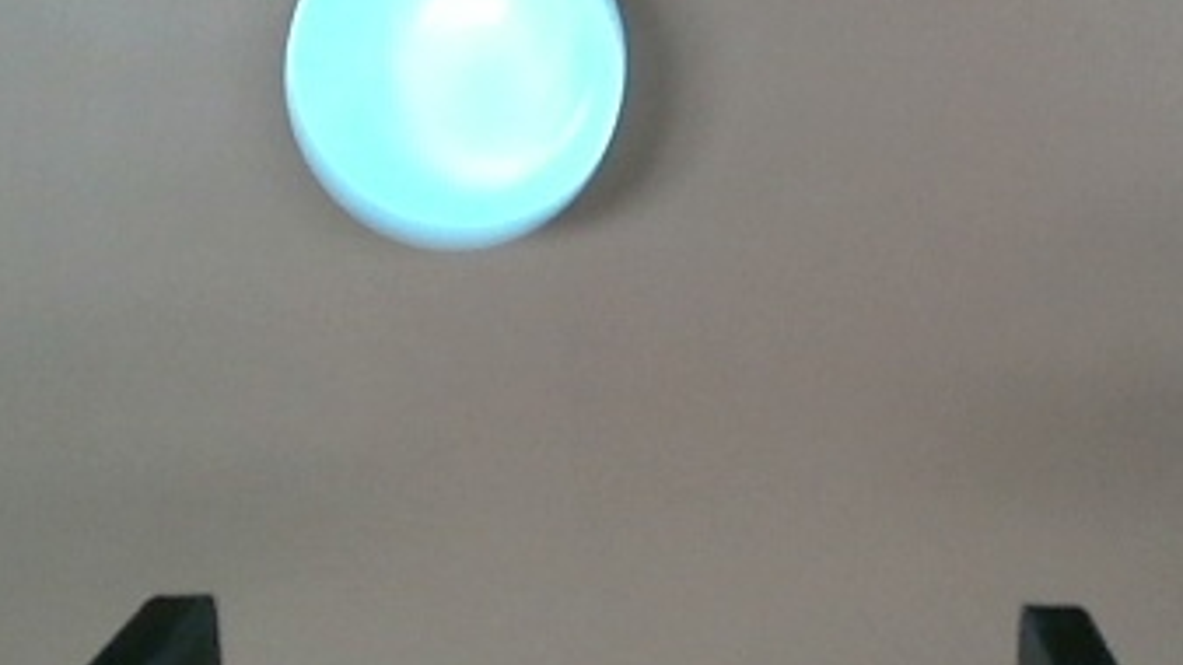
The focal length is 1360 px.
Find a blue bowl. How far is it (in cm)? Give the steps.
Pixel: (460, 71)
Opposite edges: (285, 68), (628, 68)
Size in the image = 628 - 285 = 343 px
Real size ≈ 12.4 cm
Distance from the camera = focal length × real size / size in the image = 1360 × 12.4 / 343 = 49.2 cm
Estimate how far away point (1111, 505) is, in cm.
51.7
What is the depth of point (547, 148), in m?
0.508
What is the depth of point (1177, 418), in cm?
51.3
